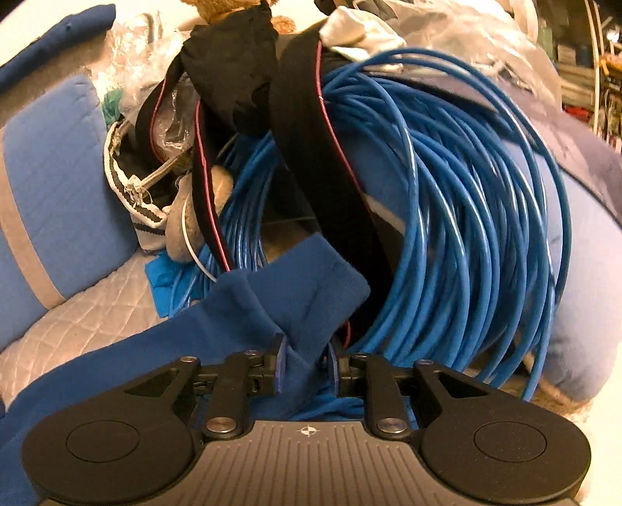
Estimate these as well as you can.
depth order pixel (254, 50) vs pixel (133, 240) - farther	Pixel (133, 240).
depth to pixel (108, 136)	31.1 cm.
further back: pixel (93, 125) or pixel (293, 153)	Pixel (93, 125).
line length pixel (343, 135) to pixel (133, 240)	34.3 cm.
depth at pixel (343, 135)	17.7 cm.
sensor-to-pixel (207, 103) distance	24.6 cm.
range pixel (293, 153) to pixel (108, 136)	32.2 cm.
